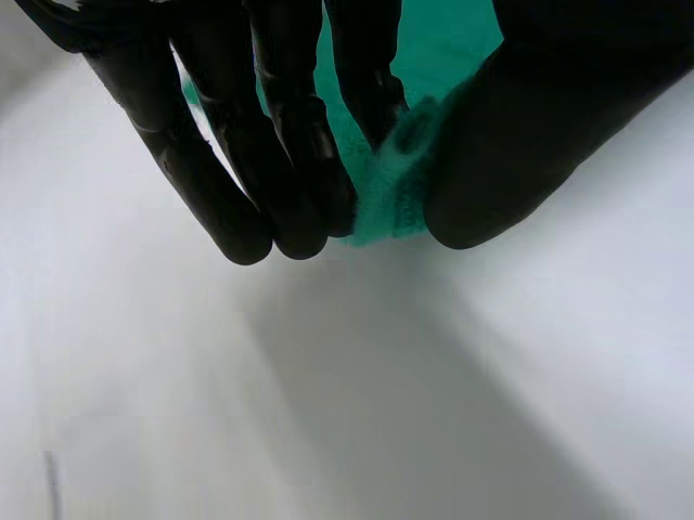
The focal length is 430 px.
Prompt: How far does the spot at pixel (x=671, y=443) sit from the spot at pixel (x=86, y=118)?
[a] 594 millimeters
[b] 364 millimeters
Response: a

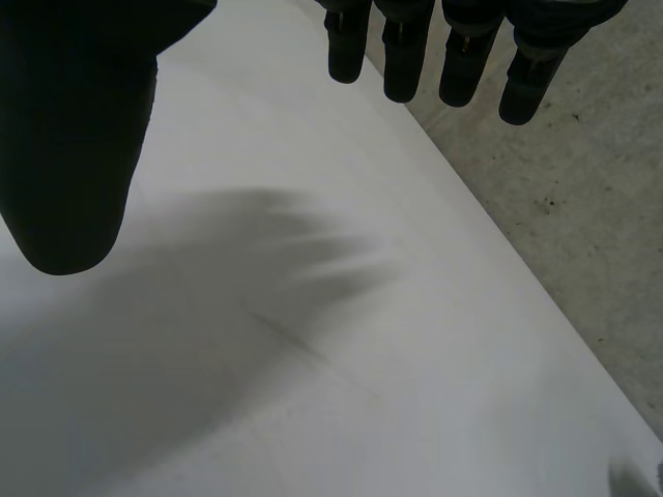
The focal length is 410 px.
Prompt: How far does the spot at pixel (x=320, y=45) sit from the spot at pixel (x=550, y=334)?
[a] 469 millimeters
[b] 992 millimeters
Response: a

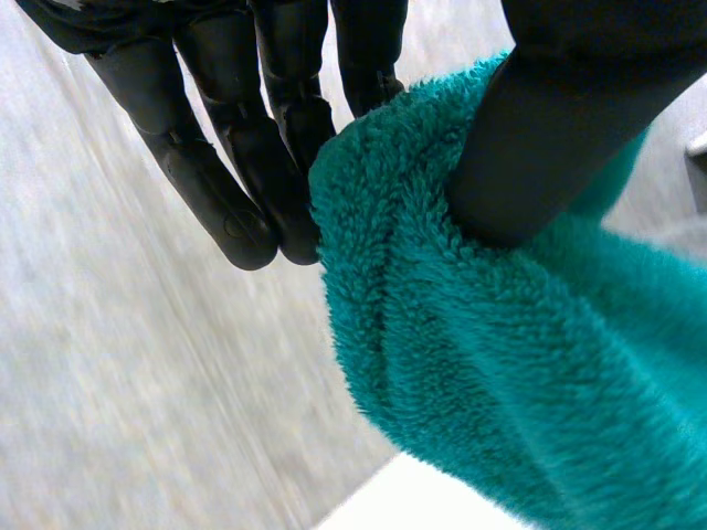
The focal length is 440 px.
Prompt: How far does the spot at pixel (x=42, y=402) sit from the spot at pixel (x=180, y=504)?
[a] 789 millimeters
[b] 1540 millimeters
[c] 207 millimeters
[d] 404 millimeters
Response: c

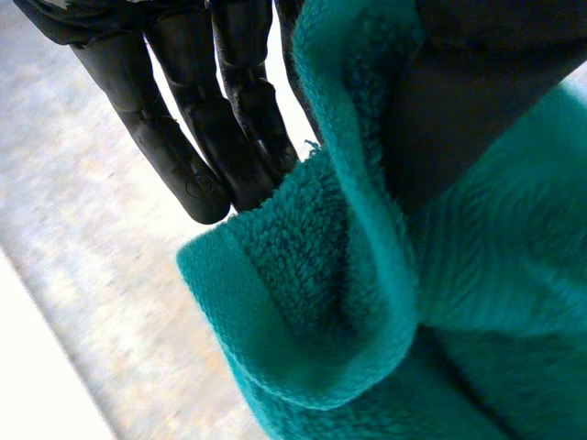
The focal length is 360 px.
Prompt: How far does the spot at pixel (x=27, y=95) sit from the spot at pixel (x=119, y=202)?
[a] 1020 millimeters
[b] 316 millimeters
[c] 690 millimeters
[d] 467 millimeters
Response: b

